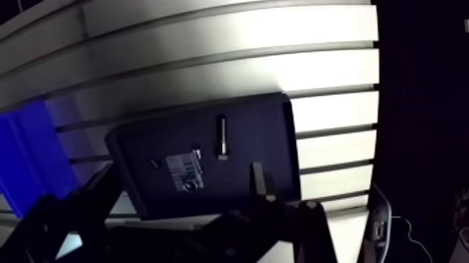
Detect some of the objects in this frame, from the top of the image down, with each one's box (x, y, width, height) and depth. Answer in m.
black tray: [106, 93, 195, 127]; 0.302 m
blue plastic bin: [0, 101, 80, 117]; 0.260 m

